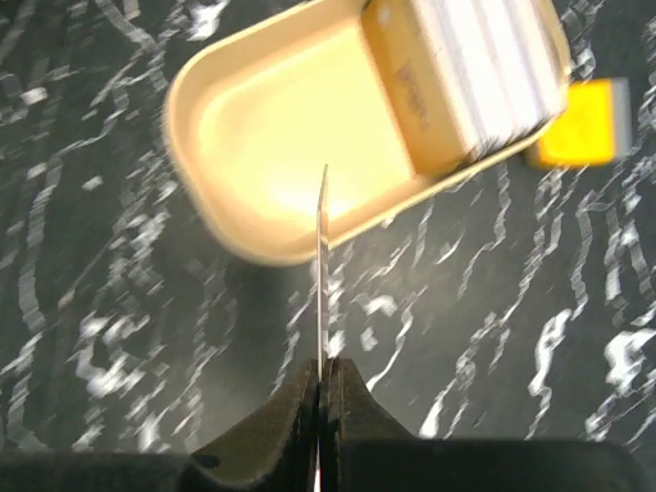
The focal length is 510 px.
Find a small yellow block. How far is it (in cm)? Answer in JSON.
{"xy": [581, 122], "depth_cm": 27.1}
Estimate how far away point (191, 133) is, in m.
0.251
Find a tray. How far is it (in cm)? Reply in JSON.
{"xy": [259, 137], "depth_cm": 26.2}
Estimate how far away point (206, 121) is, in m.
0.256
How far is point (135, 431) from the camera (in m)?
0.273
